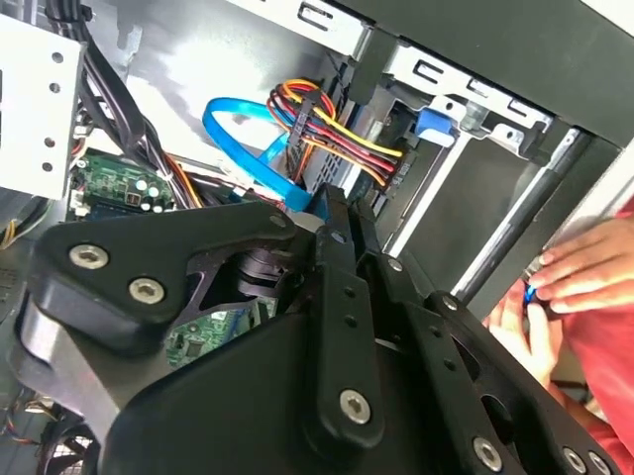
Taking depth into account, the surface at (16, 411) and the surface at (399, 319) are 394mm apart.
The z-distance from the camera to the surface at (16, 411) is 341mm.
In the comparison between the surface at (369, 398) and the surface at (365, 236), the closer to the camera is the surface at (369, 398).
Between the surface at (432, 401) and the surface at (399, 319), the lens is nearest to the surface at (432, 401).
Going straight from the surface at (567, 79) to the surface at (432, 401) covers 145mm.
